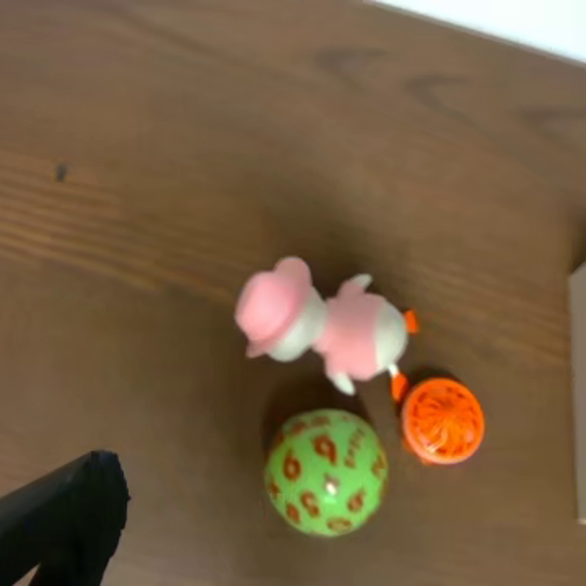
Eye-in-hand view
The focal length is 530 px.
Q1. Would the orange toy seen at (x=445, y=420) get closer to the centre if the camera's view shifted right?
A1. yes

Q2. Should I tell a person facing the camera to turn to their right from the orange toy seen at (x=445, y=420) to find the green numbered ball?
A2. yes

Q3. After mirroring the image top-to-bottom, which would appear higher, the green numbered ball or the pink toy seen at (x=354, y=327)?
A3. the green numbered ball

Q4. Trimming the image upward from its lower edge, which of the pink toy seen at (x=354, y=327) or the green numbered ball is the last to be trimmed off?
A4. the pink toy

